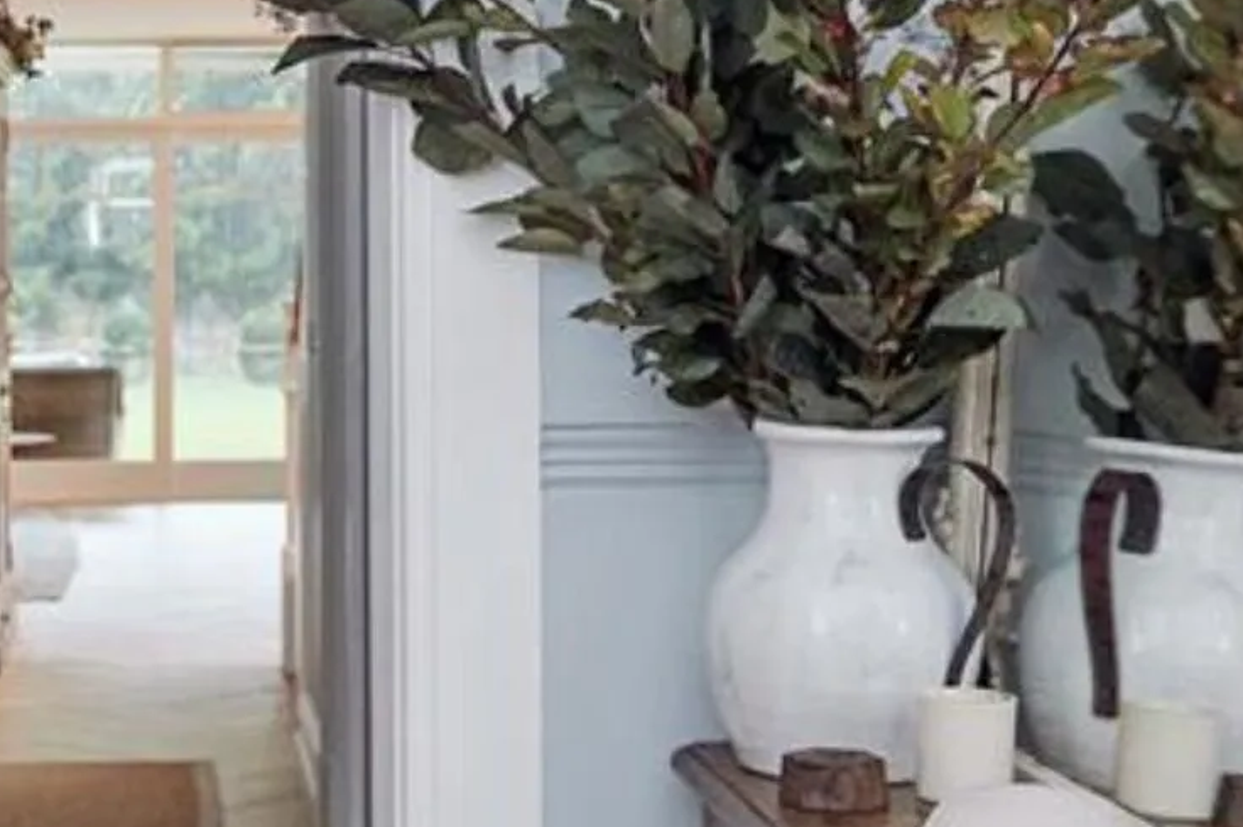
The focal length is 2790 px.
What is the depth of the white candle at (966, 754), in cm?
238.1
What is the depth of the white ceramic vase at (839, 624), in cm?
262.5
